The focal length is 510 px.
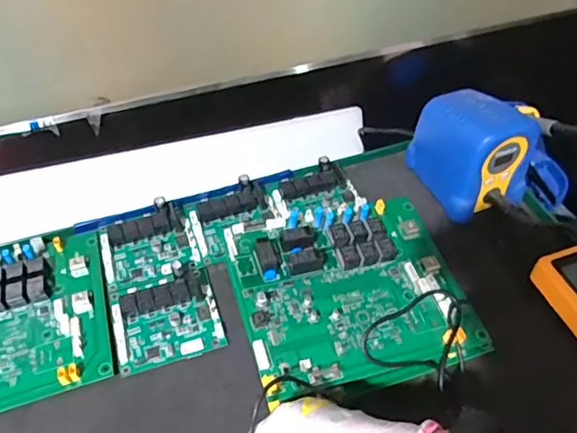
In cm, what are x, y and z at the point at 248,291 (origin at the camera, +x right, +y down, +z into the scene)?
(-3.5, 6.6, 45.3)

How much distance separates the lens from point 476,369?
44.7cm

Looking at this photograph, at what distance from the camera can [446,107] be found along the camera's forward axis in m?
0.542

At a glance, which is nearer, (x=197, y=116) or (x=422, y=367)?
(x=422, y=367)

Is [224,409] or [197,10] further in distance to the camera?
[197,10]

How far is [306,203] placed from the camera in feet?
1.896

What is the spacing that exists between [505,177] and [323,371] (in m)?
0.287

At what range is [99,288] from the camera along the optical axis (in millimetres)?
499

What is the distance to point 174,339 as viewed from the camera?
465 mm

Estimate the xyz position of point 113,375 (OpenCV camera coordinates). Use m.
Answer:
(-0.151, 0.138, 0.444)

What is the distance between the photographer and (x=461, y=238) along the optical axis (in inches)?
21.84

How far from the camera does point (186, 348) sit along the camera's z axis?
45.8 cm

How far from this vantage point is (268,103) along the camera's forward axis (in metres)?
1.208

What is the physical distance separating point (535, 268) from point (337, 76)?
859 mm

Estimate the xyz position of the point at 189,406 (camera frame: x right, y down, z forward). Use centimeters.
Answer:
(-8.3, 16.0, 43.4)

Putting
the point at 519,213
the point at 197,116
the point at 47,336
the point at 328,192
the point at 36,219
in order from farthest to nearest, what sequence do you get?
the point at 197,116 > the point at 36,219 > the point at 328,192 > the point at 519,213 > the point at 47,336

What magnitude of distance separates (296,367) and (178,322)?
126 mm

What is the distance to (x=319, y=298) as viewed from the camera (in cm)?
45.5

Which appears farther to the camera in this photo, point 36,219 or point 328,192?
point 36,219

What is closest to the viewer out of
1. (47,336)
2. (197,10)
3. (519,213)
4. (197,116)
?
(47,336)

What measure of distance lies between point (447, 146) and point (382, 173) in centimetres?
9.7

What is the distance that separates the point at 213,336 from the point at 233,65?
1230mm

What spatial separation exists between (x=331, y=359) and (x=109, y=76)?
1.169m
